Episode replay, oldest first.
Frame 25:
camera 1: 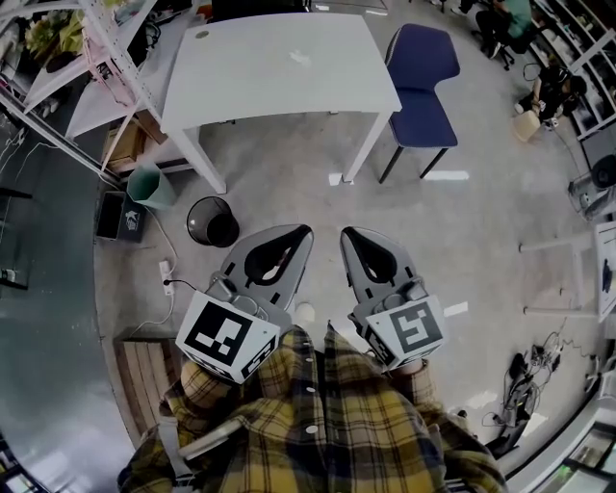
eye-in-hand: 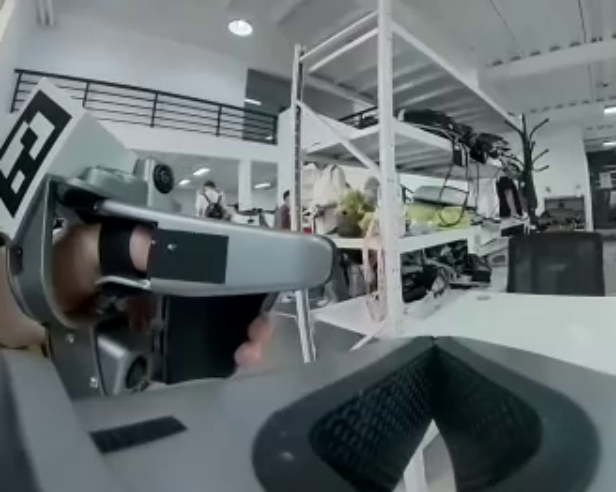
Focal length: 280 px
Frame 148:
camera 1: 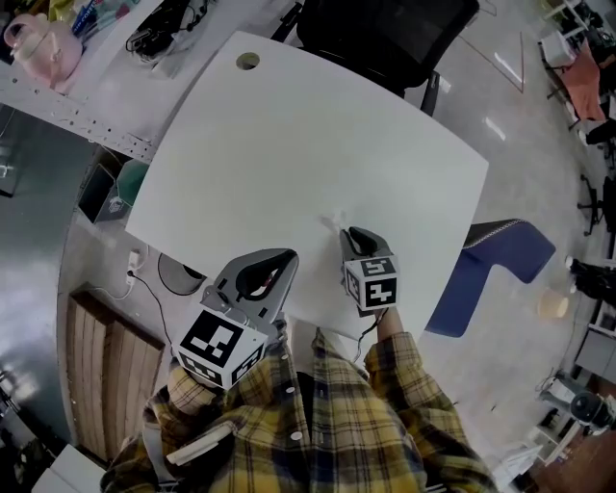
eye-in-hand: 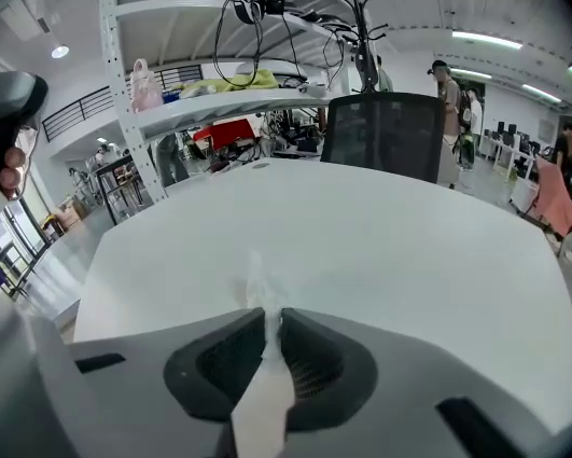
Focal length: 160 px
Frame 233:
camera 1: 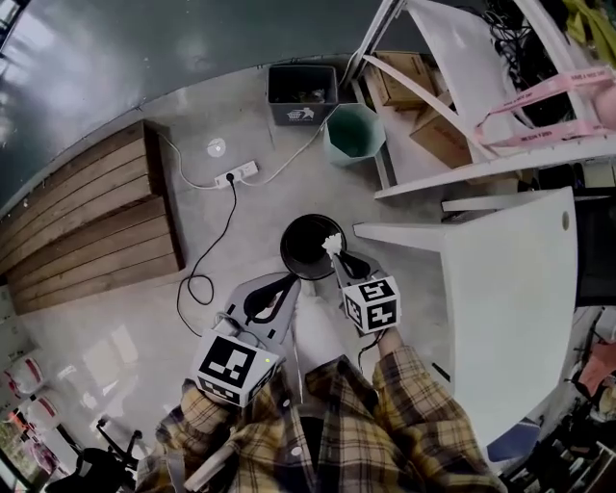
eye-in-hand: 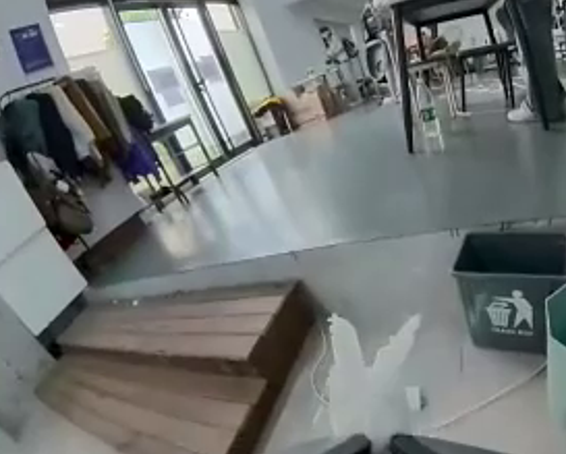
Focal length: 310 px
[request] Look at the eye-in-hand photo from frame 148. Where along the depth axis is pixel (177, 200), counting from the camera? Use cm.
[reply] Its depth is about 38 cm.
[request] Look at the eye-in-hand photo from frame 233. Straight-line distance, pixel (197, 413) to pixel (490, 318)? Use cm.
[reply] Roughly 88 cm.
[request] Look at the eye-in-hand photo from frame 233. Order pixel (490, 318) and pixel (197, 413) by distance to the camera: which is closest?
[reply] Pixel (490, 318) is closer.
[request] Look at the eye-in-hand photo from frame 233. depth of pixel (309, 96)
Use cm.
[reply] Somewhere near 518 cm.
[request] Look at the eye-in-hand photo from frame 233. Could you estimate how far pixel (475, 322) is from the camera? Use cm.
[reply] Somewhere near 65 cm.
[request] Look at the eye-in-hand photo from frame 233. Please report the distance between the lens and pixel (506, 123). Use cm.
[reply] Maybe 143 cm.
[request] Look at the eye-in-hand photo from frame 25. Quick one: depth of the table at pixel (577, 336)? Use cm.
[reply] Roughly 51 cm.
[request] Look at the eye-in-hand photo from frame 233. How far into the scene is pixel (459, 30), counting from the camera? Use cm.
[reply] It's about 335 cm away.
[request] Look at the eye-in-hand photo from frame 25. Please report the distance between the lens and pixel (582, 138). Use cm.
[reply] Its depth is about 330 cm.
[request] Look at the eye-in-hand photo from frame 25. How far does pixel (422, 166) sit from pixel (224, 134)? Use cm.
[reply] Roughly 643 cm.
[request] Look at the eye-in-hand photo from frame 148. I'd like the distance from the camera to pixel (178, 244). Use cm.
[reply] I'd estimate 23 cm.
